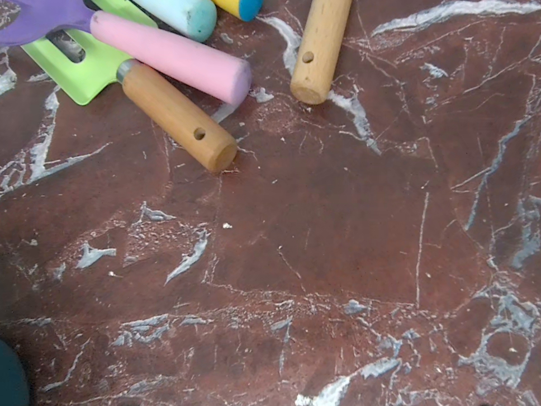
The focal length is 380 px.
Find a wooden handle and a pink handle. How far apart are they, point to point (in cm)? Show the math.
Wooden handle: pixel (328, 12), depth ≈ 22.1 cm
Pink handle: pixel (217, 72), depth ≈ 21.9 cm
Difference in the image plane ≈ 7.3 cm
Depth difference = 22.1 − 21.9 = 0.2 cm
Straight-line distance = √(difference in the image plane² + depth difference²) = √(7.3² + 0.2²) = 7.3 cm
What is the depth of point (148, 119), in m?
0.245
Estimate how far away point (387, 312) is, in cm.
20.9
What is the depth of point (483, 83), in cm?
22.7
